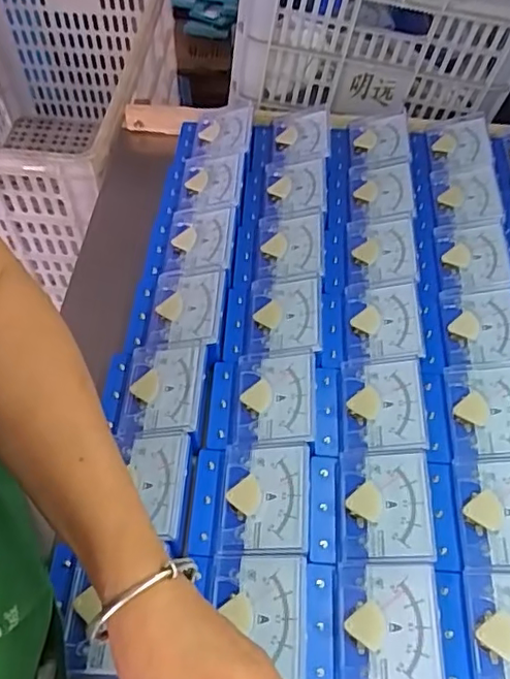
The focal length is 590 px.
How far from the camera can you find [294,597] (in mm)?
413

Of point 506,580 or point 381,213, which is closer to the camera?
point 506,580

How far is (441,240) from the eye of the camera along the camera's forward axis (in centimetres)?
63.5

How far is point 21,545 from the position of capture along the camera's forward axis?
1.164ft

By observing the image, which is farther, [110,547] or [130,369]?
[130,369]

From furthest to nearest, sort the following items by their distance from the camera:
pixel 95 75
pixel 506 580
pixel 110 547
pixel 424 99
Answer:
pixel 95 75
pixel 424 99
pixel 506 580
pixel 110 547

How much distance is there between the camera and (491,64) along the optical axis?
31.99 inches

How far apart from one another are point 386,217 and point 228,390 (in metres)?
0.26

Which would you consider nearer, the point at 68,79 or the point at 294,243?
the point at 294,243

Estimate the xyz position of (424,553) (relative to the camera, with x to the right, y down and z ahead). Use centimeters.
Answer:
(12.6, 15.9, 43.3)

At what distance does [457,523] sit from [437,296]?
0.23 meters

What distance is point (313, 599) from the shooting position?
43.7 cm

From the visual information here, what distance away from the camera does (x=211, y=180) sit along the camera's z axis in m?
0.67

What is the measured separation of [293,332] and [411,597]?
0.25 meters

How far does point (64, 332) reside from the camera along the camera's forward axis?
1.099 ft

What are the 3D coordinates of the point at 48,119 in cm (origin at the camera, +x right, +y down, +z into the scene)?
(-46.2, -48.9, 132.0)

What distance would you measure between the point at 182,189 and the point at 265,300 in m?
0.19

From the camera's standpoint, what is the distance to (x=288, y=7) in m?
0.77

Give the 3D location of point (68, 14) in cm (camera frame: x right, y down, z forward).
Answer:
(-35.8, -62.1, 114.5)

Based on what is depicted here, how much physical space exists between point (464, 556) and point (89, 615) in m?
0.28

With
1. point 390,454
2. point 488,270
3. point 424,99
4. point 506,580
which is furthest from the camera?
point 424,99

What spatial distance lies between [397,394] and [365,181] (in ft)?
0.93

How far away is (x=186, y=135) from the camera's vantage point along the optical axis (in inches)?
29.28
